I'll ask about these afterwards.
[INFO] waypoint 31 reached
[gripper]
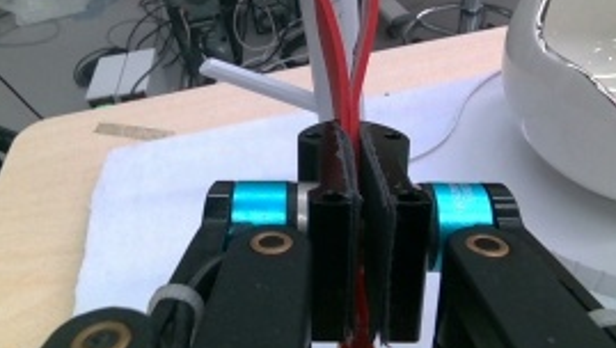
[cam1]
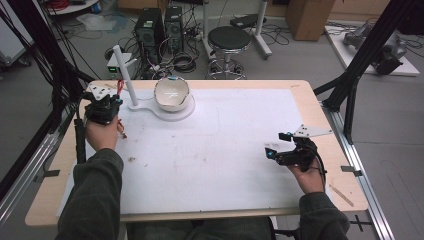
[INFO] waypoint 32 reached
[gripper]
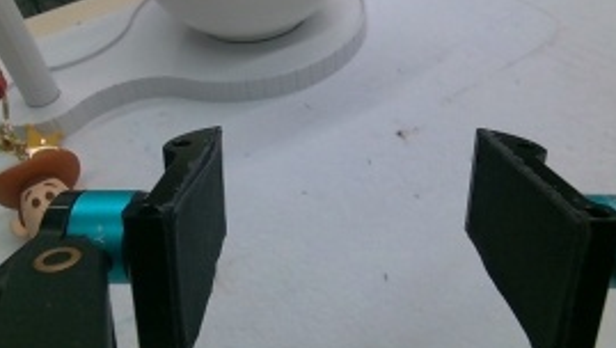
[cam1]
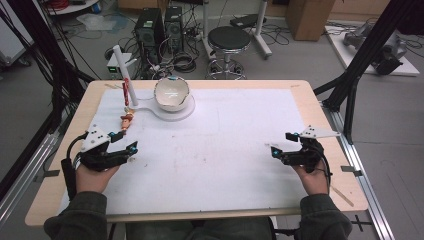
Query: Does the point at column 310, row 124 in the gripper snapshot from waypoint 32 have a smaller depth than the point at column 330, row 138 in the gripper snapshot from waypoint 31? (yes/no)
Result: no
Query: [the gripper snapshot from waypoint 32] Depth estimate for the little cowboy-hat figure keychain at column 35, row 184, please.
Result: about 22.9 cm
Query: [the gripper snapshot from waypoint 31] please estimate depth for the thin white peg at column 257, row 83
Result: about 19.2 cm
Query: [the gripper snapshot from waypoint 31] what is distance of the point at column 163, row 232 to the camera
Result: about 27.6 cm
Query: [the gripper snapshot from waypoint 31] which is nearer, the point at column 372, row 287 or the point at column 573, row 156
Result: the point at column 372, row 287
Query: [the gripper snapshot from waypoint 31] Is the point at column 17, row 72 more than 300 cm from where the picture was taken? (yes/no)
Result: no
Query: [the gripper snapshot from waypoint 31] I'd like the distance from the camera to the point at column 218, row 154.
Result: about 31.4 cm
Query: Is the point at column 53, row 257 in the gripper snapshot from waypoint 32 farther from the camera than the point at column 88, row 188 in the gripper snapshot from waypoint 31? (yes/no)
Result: no
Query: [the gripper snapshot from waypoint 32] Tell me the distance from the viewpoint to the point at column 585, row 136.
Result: about 26.4 cm
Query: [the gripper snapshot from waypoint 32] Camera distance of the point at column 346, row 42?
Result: about 31.3 cm
